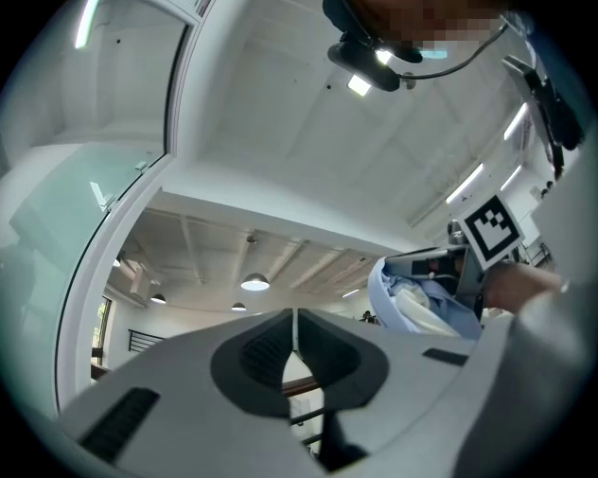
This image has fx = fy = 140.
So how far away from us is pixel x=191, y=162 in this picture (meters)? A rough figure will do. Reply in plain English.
The camera is separated from pixel x=191, y=162 by 1.1 meters.
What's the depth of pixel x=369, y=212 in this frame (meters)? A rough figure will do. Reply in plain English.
Measured from the camera, pixel x=369, y=212 is 2.5 meters away.
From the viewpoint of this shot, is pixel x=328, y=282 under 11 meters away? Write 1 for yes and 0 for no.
1
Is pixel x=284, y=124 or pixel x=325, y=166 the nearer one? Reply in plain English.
Of pixel x=284, y=124 and pixel x=325, y=166, nearest the camera position is pixel x=284, y=124.
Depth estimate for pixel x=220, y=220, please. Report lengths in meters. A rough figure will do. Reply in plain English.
Relative to the camera, pixel x=220, y=220 sits at a depth of 1.1 meters.
